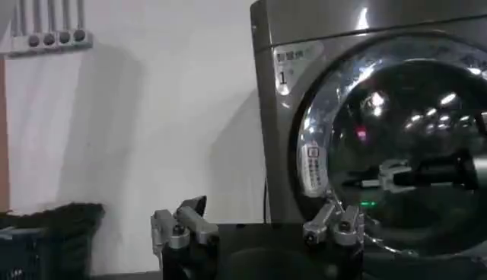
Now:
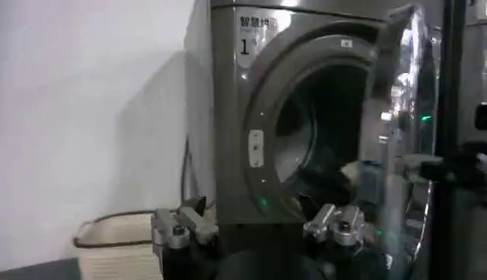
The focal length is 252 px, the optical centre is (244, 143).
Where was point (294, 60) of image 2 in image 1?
[331, 81]
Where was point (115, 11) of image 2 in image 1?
[203, 68]
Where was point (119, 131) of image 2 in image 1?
[210, 163]
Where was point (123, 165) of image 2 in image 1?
[214, 192]
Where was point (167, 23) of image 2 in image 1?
[243, 69]
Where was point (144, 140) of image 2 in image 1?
[230, 170]
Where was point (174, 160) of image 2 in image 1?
[256, 186]
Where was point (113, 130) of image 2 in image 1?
[205, 163]
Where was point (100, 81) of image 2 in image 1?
[194, 124]
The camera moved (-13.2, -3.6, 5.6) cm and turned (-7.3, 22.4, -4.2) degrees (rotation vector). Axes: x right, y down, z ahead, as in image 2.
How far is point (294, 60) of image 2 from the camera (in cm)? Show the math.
Match in image 1: (331, 81)
Lens distortion: small
Without the rotation = (331, 81) rotated by (7.3, -22.4, 4.2) degrees = (236, 53)
Shift in x = 236 - 294 = -58 px
Pixels from centre = 236 - 244 = -8 px
Depth = (focal length · move right - pixels from centre · move ahead) / shift = (252 · (-13.2) - (-8) · 5.6) / (-58) = (-3326.4 - (-44.8)) / (-58) = -3281.6 / (-58) = 56.6 cm
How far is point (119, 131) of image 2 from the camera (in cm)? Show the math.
Match in image 1: (210, 163)
Lens distortion: small
Without the rotation = (210, 163) rotated by (7.3, -22.4, 4.2) degrees = (98, 124)
Shift in x = 98 - 119 = -21 px
Pixels from centre = 98 - 244 = -146 px
Depth = (focal length · move right - pixels from centre · move ahead) / shift = (252 · (-13.2) - (-146) · 5.6) / (-21) = (-3326.4 - (-817.6)) / (-21) = -2508.8 / (-21) = 119.5 cm
